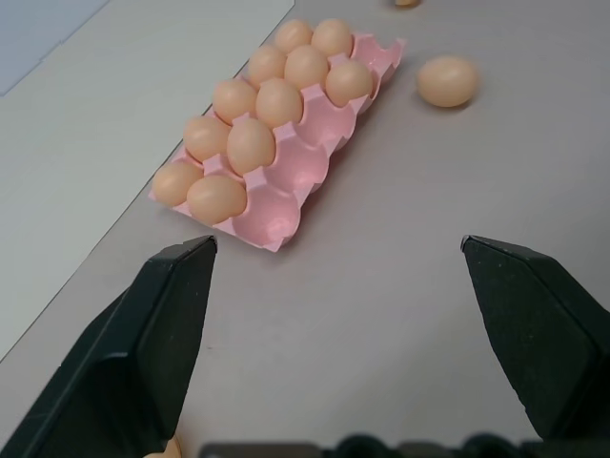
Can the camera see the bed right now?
No
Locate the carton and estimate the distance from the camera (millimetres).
(285,205), 274 mm
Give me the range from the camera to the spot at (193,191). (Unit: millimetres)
~273 mm
